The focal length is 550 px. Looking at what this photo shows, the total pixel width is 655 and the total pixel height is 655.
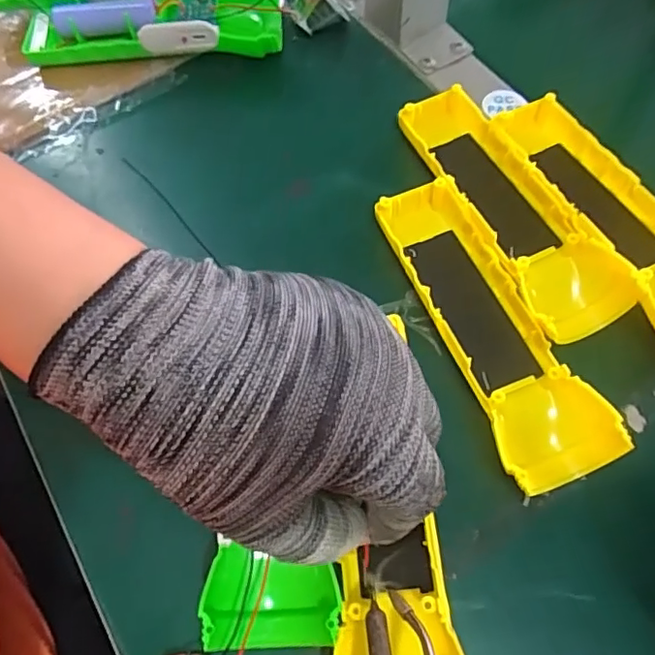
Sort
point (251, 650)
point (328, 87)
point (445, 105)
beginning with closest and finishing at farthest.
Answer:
point (251, 650), point (445, 105), point (328, 87)

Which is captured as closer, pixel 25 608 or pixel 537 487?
pixel 537 487

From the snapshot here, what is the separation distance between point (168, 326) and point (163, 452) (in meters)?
0.036

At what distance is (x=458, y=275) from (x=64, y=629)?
296 millimetres

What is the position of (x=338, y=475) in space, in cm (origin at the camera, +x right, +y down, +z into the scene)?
(0.3, 4.2, 15.9)

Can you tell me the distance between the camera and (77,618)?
31.4 centimetres

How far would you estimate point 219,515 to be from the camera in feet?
0.539

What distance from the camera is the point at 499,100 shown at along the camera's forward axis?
342 millimetres

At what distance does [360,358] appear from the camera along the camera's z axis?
16.1 cm

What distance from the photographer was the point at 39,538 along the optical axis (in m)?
0.323

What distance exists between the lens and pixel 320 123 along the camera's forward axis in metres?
0.365

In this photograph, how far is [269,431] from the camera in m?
0.152

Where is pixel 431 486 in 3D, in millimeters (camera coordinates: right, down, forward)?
(34, 51, 179)

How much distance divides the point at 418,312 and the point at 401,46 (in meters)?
0.190

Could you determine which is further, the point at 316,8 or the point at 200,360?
the point at 316,8

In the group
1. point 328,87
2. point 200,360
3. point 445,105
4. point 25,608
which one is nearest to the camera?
point 200,360

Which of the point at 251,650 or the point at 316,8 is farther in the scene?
the point at 316,8

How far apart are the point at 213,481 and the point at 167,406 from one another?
0.082 ft

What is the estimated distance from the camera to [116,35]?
0.352 metres

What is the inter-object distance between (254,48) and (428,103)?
11.9 centimetres

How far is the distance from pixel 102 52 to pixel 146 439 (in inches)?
11.95

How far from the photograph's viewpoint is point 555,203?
0.284 m

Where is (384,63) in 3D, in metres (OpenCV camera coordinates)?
(0.037, -0.174, 0.364)
